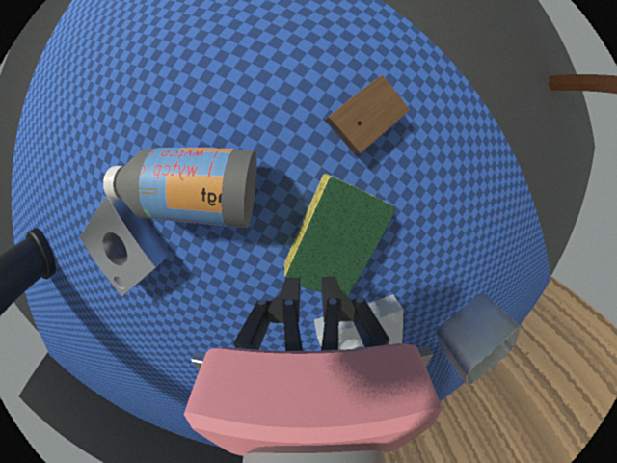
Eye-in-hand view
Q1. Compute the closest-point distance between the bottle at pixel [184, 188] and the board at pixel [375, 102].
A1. 63 mm.

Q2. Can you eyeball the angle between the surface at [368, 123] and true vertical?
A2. 90°.

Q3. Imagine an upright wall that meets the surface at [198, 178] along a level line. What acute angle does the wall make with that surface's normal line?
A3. 18°.

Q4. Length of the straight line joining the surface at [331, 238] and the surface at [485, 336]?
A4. 289 mm.

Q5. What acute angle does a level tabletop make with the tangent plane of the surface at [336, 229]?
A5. 0°.

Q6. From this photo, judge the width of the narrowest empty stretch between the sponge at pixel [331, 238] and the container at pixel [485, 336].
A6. 220 mm.

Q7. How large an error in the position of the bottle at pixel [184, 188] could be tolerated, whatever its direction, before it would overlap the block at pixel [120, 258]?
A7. 4 mm.

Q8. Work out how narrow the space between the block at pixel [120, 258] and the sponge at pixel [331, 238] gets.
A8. 124 mm.

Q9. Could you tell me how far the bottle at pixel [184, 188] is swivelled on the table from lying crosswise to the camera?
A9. 8°.

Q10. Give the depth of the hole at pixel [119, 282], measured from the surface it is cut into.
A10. 4 mm.

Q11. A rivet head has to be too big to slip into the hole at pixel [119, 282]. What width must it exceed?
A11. 17 mm.

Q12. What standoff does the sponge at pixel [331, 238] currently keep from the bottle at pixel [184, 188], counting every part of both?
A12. 44 mm.

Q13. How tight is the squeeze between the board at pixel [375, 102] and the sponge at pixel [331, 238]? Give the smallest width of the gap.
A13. 27 mm.

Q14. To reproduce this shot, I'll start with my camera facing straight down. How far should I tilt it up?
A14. 22°.

